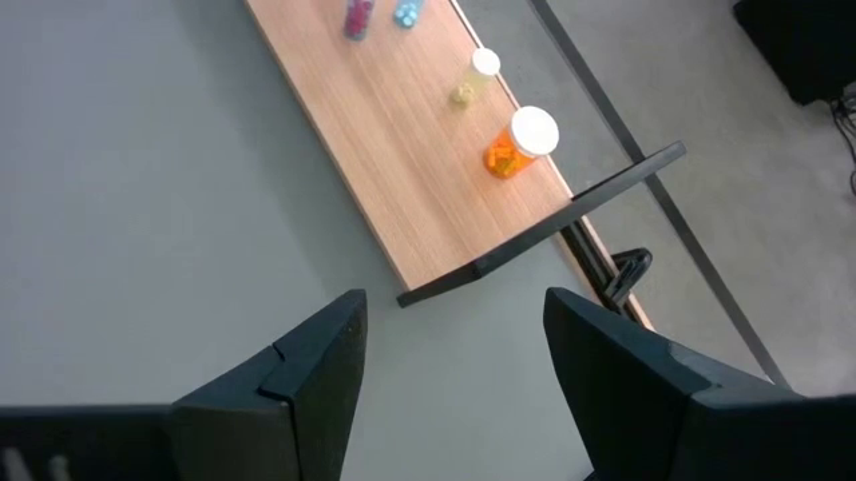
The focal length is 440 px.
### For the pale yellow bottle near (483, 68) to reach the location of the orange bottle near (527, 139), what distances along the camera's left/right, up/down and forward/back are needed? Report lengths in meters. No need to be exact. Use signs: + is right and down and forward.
(0.03, 0.06, -0.01)

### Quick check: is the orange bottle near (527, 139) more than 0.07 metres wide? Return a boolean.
false

